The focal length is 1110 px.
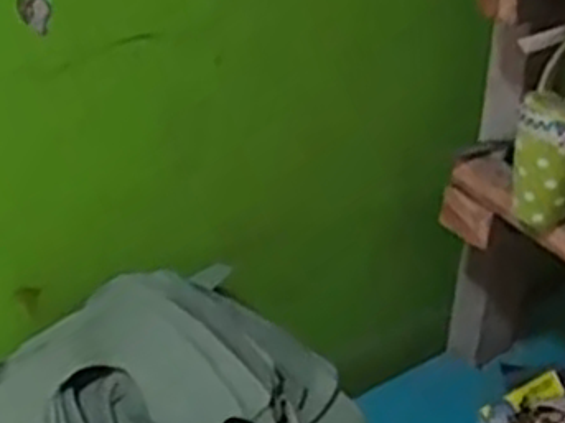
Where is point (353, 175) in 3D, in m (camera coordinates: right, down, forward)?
(0.059, -0.030, 0.920)

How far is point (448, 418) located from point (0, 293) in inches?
15.80

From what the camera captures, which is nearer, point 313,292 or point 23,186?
point 23,186

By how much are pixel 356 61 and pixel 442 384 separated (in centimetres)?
31.8

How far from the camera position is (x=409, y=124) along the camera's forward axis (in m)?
0.916

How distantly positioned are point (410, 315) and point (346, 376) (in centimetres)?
8.1

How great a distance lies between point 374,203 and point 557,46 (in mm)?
233

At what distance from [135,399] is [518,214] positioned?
0.289 m

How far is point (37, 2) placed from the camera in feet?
2.131

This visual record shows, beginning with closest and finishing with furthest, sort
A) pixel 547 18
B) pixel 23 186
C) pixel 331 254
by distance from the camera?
pixel 23 186 → pixel 547 18 → pixel 331 254

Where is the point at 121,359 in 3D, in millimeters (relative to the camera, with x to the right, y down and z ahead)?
(-103, 95, 718)

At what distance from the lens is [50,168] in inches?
29.07

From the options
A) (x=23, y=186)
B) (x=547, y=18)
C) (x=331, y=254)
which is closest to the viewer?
(x=23, y=186)

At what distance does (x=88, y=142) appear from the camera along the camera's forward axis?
744mm

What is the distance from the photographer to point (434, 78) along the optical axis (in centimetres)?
90.1

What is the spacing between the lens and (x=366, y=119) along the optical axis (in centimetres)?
90.2

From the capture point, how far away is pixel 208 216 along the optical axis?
0.857 m

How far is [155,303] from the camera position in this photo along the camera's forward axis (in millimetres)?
728

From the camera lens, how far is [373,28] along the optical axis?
865mm

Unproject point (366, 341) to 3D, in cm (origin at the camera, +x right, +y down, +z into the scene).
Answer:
(7.6, 11.7, 99.8)

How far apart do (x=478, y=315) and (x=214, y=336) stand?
359mm

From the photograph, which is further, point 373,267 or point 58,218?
point 373,267

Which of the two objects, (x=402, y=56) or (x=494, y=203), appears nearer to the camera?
(x=494, y=203)
